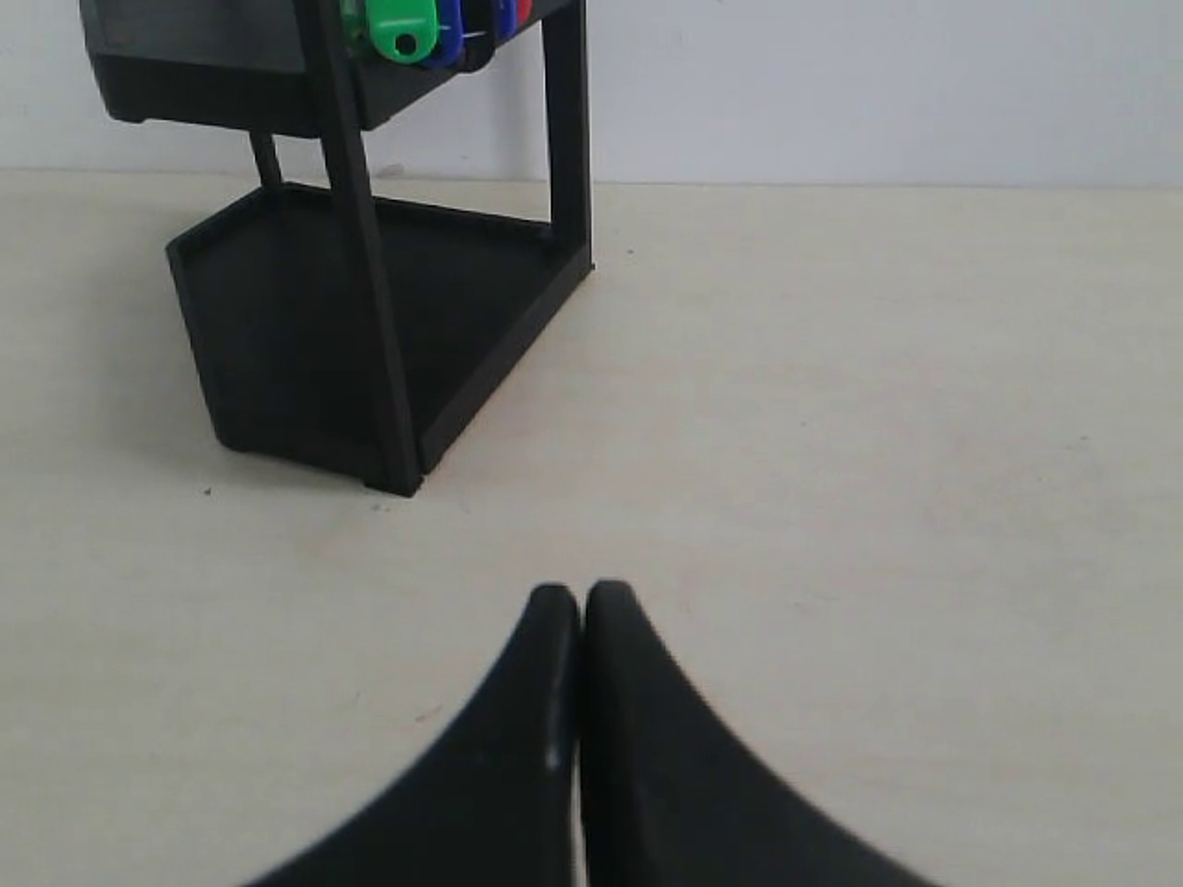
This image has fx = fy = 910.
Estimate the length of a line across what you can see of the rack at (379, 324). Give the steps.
True size ≈ 25.3 cm
Edge pixels: (169, 247), (590, 247)
Size in pixels = 590 − 169 = 421 px
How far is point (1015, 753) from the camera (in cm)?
29.2
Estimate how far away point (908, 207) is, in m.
0.626
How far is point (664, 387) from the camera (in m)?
0.461
